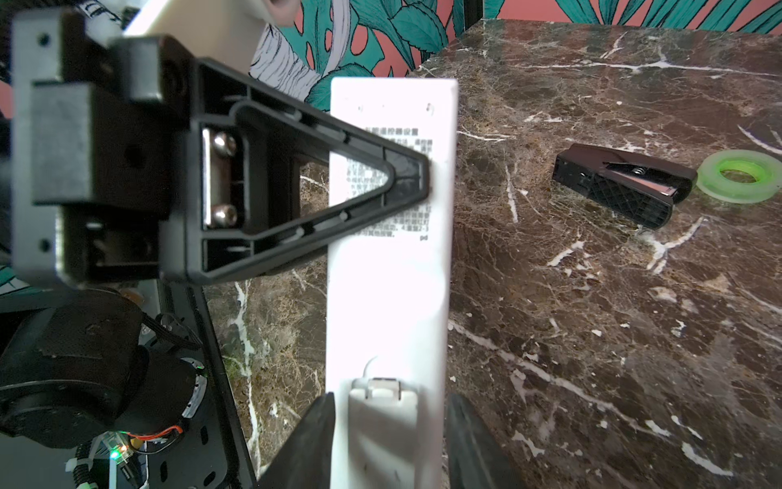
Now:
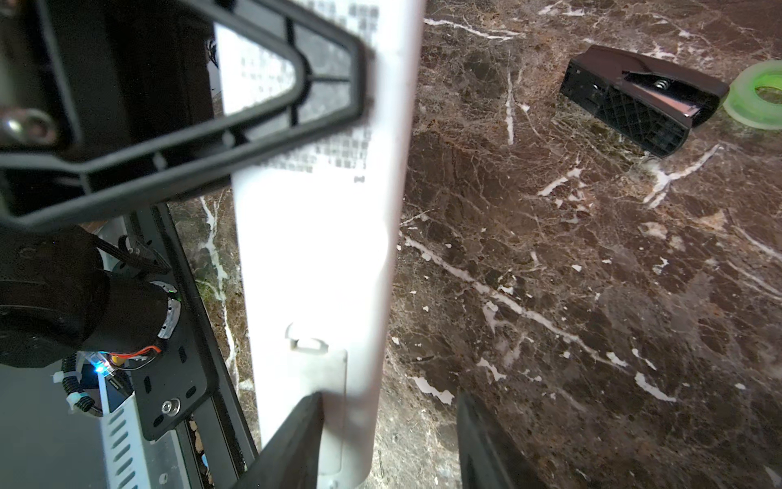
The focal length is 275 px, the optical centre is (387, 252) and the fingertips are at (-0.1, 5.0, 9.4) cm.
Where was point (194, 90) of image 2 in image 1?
[293, 198]
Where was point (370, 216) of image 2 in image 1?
[430, 264]
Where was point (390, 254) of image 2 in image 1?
[446, 297]
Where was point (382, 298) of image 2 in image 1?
[441, 336]
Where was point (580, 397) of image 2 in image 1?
[628, 473]
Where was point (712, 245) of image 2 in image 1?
[723, 307]
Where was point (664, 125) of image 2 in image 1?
[649, 203]
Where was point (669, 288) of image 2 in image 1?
[693, 350]
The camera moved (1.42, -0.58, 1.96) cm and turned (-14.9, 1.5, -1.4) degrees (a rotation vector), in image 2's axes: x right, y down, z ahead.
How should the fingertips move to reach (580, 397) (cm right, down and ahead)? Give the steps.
In image 1: (628, 473)
Lens distortion: small
With the camera's turn undone = (628, 473) rotated by (14.9, -1.5, 1.4) degrees = (578, 375)
Disparity in y = 375 - 397 = -22 px
Pixels from centre = 375 - 252 = 123 px
Depth = (focal length * move down - pixels from centre * move ahead) / disparity = (275 * (-0.58) - 123 * 1.96) / (-22) = (-159.5 - 241.08) / (-22) = -400.58 / (-22) = 18.2 cm
Right of the camera ~ 12.8 cm
Down from the camera ~ 8.9 cm
From the fingertips = (right, down, depth) - fingertips = (12.8, 8.9, 18.2) - (-0.1, 5.0, 9.4) = (12.9, 3.9, 8.8) cm
Is that point where the fingertips would close? no
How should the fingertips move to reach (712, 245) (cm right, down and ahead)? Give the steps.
In image 1: (723, 307)
Lens distortion: small, but non-square pixels can throw off triangulation
Estimated depth ~ 18.7 cm
Right of the camera = (x - centre x) * depth / focal length = (712 - 387) * 18.7 / 275 = 22.1 cm
Down from the camera = (y - centre y) * depth / focal length = (245 - 252) * 18.7 / 275 = -0.5 cm
From the fingertips = (right, down, depth) - fingertips = (22.1, -0.5, 18.7) - (-0.1, 5.0, 9.4) = (22.2, -5.5, 9.3) cm
Is that point where the fingertips would close? no
